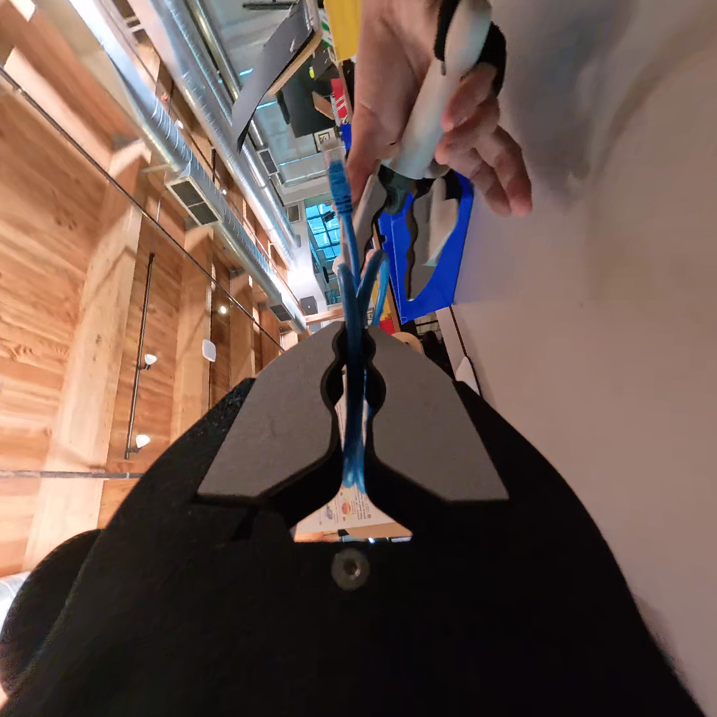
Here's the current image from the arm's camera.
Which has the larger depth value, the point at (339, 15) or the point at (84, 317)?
The point at (84, 317).

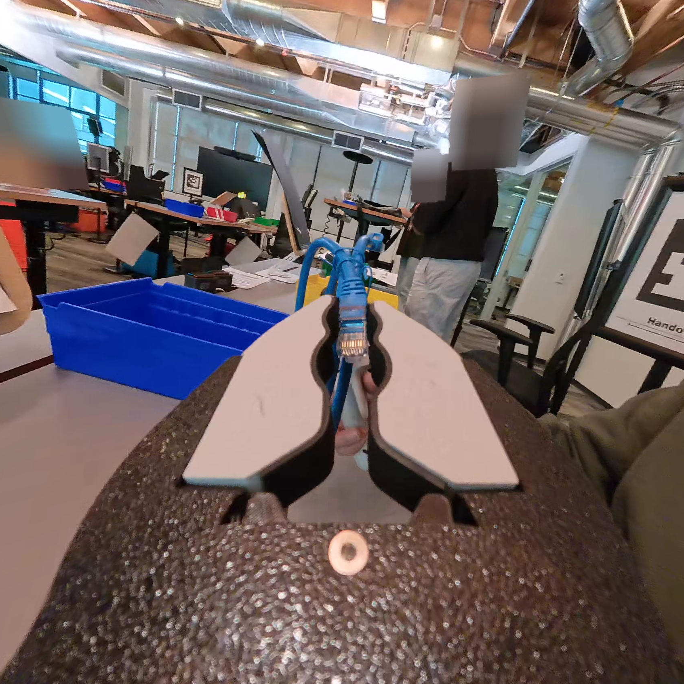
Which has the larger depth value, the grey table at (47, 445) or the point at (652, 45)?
The point at (652, 45).

